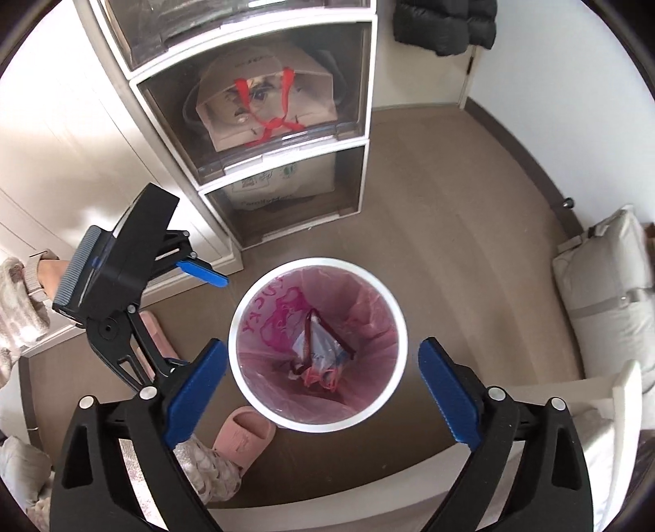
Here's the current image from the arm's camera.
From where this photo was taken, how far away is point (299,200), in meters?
0.738 meters.

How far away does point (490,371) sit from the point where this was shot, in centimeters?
54.2 centimeters.

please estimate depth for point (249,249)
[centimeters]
73.4 centimeters.

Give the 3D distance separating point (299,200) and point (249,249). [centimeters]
21.2 centimeters.

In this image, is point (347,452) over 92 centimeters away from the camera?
No.

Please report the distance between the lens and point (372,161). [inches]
32.9 inches.

